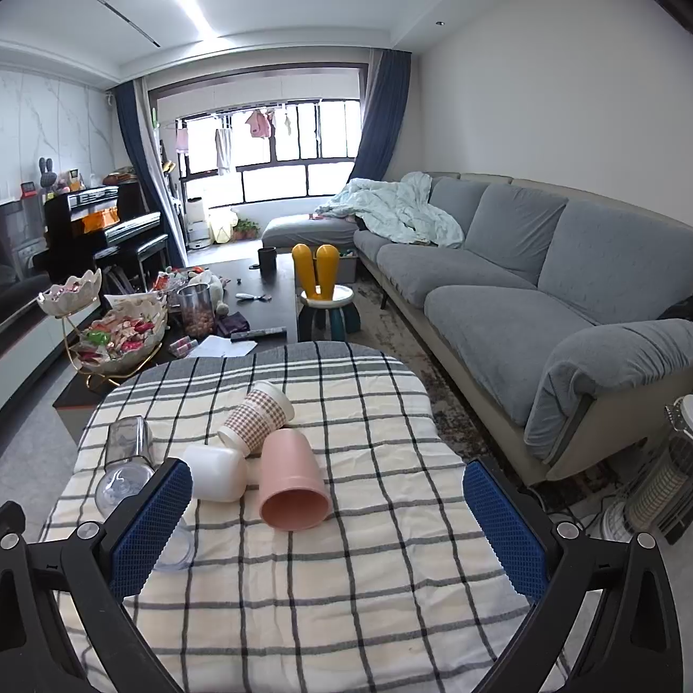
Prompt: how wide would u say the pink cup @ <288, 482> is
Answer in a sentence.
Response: Edge to edge, the pink cup @ <288, 482> spans 6.3cm.

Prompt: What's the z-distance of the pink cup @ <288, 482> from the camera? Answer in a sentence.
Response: Measured from the camera, the pink cup @ <288, 482> is 29.8cm away.

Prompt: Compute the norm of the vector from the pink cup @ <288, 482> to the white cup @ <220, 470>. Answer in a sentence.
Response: As the crow flies, the pink cup @ <288, 482> to the white cup @ <220, 470> is 8.3cm.

